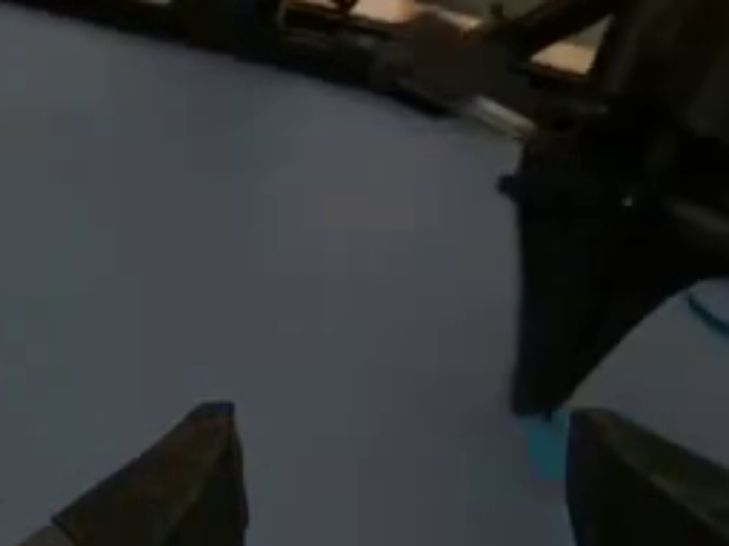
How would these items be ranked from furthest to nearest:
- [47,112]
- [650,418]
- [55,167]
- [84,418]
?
[47,112] → [55,167] → [650,418] → [84,418]

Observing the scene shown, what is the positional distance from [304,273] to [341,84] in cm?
20.1

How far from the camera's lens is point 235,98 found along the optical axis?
1.650 ft

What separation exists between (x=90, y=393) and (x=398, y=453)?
10.6cm

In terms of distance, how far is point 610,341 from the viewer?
0.300m

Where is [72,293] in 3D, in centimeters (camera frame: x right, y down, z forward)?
(-10.9, 0.7, 34.1)

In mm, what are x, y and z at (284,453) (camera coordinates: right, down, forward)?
(-27, 60, 304)

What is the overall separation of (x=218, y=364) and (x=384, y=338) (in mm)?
71

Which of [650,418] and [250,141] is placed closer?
[650,418]

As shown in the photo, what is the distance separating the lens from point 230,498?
0.303 feet

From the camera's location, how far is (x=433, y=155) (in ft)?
1.671

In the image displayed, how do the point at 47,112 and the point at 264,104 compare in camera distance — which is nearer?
the point at 47,112

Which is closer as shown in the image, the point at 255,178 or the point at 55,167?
the point at 55,167

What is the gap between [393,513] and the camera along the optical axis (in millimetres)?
296

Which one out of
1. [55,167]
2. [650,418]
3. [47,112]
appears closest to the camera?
[650,418]

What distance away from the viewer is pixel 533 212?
0.297 meters

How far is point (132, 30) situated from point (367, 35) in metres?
0.141

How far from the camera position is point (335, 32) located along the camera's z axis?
56.4 centimetres

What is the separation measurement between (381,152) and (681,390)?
0.198m

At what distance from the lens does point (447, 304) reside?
399 millimetres

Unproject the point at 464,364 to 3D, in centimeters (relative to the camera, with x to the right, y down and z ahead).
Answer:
(3.9, 3.6, 36.9)

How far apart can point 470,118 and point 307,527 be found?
333 mm

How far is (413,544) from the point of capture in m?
0.287
